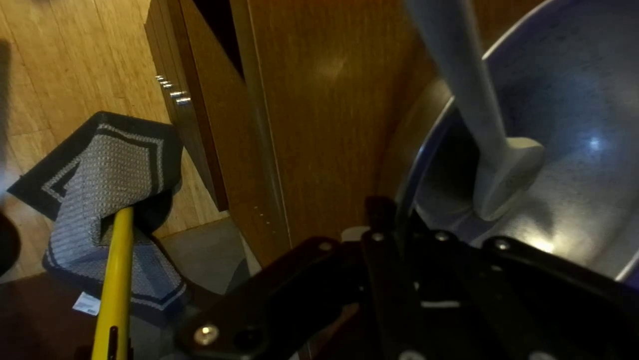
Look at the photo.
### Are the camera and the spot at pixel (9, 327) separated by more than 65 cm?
yes

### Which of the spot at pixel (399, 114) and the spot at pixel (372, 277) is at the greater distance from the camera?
the spot at pixel (399, 114)

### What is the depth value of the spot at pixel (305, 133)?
approximately 20 cm

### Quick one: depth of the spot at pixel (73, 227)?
approximately 138 cm

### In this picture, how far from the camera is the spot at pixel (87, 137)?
approximately 149 cm

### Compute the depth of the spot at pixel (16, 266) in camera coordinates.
approximately 153 cm

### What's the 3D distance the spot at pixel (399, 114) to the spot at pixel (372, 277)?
approximately 14 cm

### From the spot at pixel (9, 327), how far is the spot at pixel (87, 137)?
approximately 87 cm

